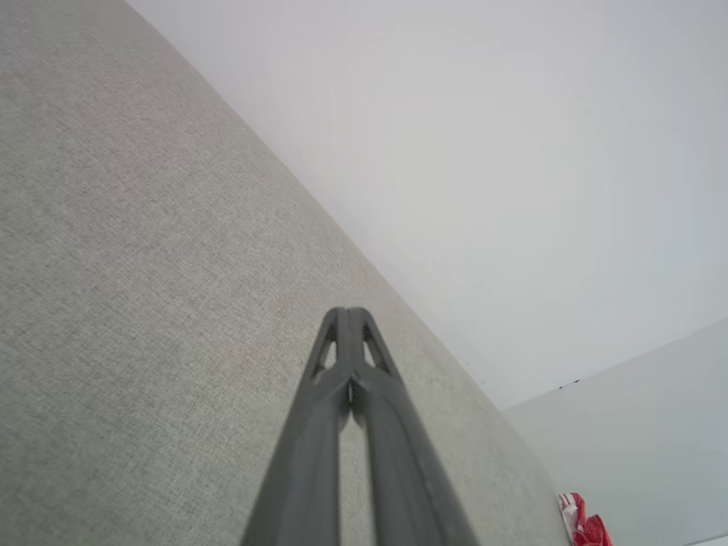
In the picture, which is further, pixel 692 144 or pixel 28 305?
pixel 692 144

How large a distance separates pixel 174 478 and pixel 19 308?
99 mm

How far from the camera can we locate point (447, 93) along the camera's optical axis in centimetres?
53.1

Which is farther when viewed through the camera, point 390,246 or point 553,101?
point 390,246

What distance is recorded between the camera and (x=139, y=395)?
0.545ft

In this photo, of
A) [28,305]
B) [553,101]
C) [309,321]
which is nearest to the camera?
[28,305]

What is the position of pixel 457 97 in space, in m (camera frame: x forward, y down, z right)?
(0.534, -0.255, 0.136)

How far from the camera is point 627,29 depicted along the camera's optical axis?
17.83 inches

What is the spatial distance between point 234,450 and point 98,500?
0.062m

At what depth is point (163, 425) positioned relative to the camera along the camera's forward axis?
168 millimetres

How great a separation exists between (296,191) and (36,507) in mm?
318

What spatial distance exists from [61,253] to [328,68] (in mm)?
466

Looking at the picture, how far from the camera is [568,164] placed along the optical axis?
0.573m

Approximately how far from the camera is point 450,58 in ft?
1.658

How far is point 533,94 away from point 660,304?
1.574 ft

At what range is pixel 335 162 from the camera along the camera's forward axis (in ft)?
1.958

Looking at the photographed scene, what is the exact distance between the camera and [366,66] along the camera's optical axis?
52.0 centimetres

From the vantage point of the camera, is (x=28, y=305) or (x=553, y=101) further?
(x=553, y=101)

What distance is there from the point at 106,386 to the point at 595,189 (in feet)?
2.202

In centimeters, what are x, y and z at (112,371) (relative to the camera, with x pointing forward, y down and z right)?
(16.2, 4.4, -11.3)

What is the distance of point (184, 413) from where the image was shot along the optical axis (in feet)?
0.582

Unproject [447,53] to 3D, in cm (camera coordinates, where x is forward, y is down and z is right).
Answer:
(50.3, -30.3, 11.6)

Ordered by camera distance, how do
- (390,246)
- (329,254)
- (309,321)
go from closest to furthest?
(309,321)
(329,254)
(390,246)
